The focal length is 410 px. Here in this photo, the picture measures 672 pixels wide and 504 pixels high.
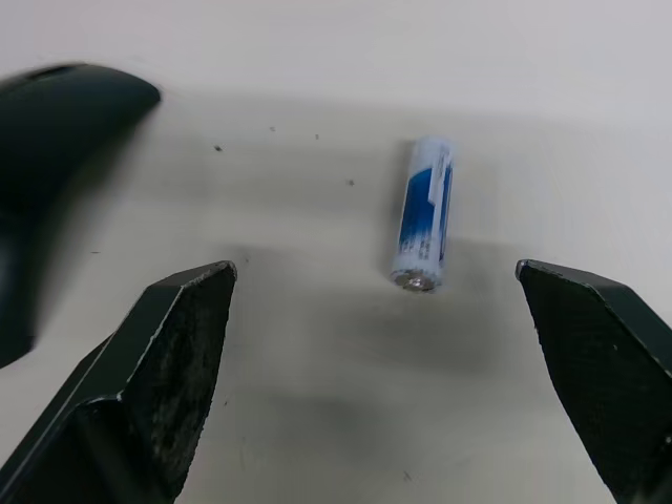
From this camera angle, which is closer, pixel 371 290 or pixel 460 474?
pixel 460 474

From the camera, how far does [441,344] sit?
0.101 metres

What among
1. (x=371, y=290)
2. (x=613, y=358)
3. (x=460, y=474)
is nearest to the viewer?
(x=613, y=358)

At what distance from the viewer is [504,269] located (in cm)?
11.0

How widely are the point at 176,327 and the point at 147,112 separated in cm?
9.7

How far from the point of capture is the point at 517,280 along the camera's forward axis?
0.108 m

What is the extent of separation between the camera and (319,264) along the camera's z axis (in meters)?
0.112

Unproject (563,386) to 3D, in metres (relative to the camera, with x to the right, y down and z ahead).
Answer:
(0.045, 0.027, 0.080)

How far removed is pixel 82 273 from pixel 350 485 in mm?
86

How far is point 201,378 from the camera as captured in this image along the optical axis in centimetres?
7.5

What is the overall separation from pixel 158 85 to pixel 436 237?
11.0 cm

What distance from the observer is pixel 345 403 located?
95mm

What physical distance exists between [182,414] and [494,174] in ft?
0.343

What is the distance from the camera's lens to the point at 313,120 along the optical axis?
0.135 meters

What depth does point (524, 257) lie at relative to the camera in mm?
111

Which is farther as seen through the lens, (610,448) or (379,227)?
(379,227)

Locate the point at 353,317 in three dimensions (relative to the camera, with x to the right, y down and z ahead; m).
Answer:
(0.005, 0.018, 0.105)

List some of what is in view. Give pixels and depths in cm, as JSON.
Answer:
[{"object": "battery", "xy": [423, 226], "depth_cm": 10.7}]
